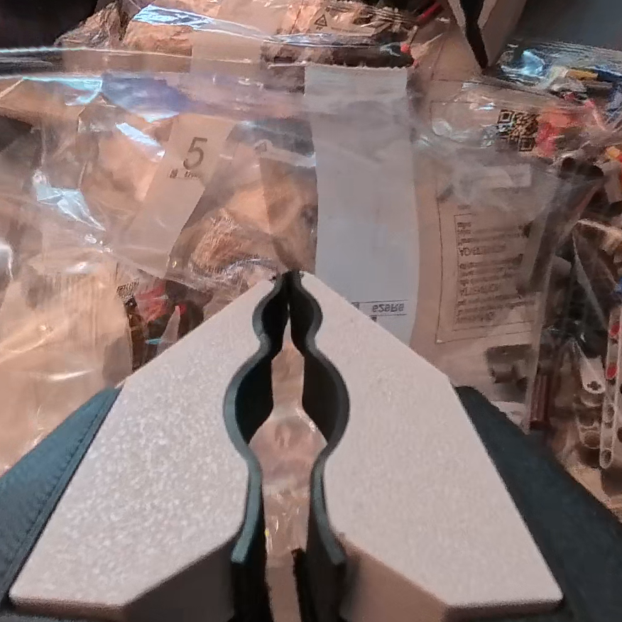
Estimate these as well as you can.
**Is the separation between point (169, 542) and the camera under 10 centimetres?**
yes

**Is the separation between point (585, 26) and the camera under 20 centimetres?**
no

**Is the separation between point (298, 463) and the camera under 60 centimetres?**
yes

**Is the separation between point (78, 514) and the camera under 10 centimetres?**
yes

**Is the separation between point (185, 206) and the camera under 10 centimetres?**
no

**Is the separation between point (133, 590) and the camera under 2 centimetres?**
no

